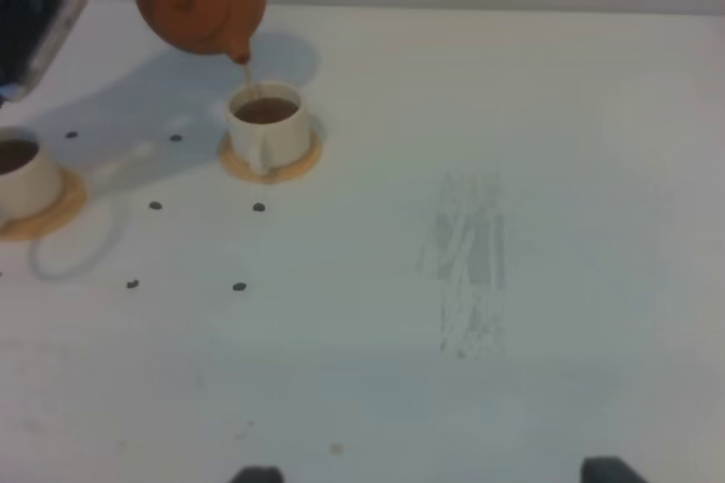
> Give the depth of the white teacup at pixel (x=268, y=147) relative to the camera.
The camera is 515 millimetres from the white teacup at pixel (x=268, y=147).
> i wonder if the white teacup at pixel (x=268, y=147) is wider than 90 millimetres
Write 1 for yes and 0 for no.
0
